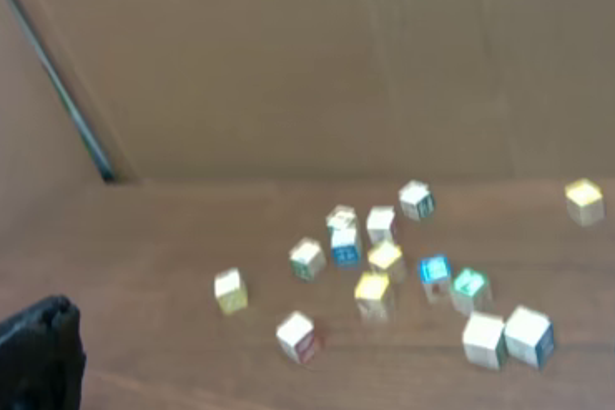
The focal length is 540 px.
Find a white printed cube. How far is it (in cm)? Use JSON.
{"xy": [527, 329], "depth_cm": 46.7}
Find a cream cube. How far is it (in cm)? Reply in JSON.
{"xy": [584, 191], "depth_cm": 60.3}
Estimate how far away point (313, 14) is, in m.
0.73
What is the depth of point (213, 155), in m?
0.99
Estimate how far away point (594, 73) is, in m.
0.61
